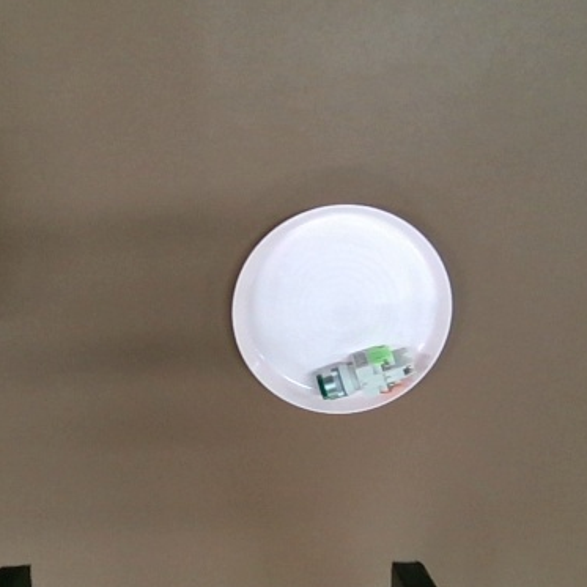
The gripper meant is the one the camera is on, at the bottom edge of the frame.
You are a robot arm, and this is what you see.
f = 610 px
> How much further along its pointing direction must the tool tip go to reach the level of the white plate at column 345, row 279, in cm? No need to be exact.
37 centimetres or so.
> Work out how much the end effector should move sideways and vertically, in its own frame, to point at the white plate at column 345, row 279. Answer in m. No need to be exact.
Move 0.09 metres to the right and 0.08 metres up.
